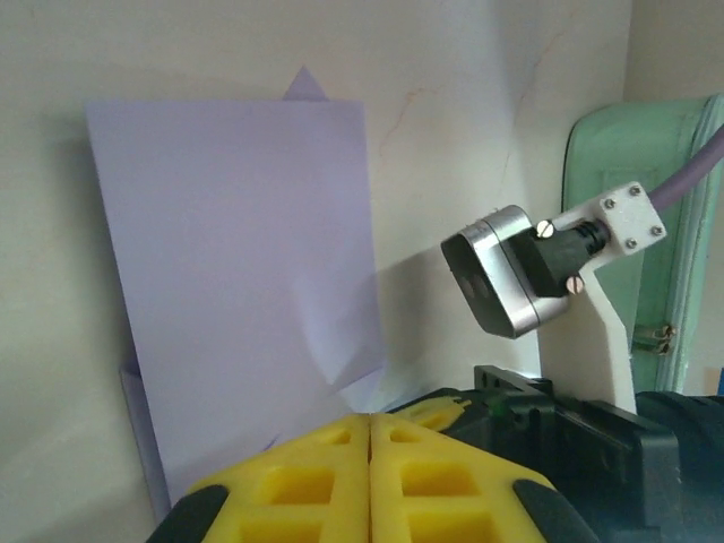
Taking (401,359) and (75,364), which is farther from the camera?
(401,359)

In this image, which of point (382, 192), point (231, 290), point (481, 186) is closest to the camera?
point (231, 290)

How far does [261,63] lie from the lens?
0.402ft

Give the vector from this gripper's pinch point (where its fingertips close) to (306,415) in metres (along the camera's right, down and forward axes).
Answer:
(-0.022, 0.016, 0.063)

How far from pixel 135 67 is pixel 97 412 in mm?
79

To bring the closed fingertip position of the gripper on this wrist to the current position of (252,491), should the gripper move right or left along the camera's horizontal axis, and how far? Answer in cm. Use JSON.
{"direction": "left", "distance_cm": 1.7}

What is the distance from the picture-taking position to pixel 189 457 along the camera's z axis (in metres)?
0.122

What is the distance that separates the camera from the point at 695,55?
48.6cm

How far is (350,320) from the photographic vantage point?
16.8 centimetres

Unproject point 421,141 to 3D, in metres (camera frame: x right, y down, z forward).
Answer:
(0.025, -0.054, 0.188)

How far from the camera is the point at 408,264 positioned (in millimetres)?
194

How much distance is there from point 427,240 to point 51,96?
14.9 cm

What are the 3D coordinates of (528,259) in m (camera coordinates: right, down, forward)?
(0.053, -0.004, 0.141)

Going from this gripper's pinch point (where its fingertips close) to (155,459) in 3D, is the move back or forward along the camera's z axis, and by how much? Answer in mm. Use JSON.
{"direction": "forward", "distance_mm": 21}

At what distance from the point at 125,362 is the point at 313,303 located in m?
0.062

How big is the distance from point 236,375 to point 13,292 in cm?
6.1

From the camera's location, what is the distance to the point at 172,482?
0.119 meters

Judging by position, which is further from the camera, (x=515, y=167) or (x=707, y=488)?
(x=515, y=167)

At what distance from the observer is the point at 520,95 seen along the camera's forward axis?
0.860 feet

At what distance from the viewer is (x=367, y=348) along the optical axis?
179 mm

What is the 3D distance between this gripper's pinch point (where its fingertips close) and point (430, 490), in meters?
0.023

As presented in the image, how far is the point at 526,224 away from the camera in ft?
0.470

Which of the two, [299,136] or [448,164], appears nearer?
[299,136]

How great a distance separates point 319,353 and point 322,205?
2.05 inches

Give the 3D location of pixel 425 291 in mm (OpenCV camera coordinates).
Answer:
(30, 10, 209)

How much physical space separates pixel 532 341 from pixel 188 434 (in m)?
0.286

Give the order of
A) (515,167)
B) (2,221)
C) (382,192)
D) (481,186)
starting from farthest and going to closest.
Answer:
(515,167) → (481,186) → (382,192) → (2,221)
